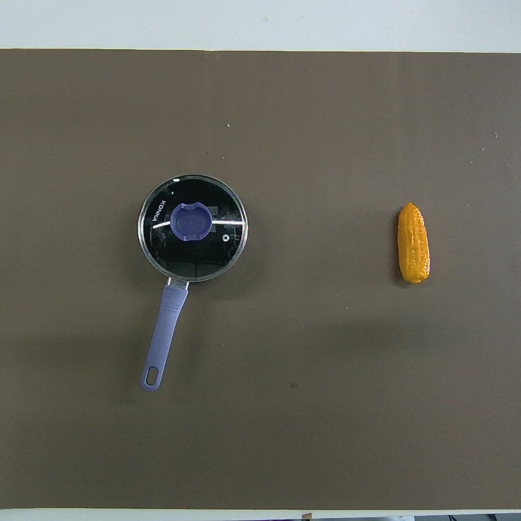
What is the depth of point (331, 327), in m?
0.846
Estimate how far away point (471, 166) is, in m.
0.877
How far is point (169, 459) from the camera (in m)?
0.819
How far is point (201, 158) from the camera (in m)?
0.879
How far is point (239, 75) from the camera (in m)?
0.890
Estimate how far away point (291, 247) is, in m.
0.854
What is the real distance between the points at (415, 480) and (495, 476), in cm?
13.2
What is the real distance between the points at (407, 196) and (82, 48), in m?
0.638
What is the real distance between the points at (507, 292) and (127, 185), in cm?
68.0
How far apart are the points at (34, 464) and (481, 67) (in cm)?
103.7
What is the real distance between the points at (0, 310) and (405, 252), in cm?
69.1
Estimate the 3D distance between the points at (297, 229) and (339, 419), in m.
0.328
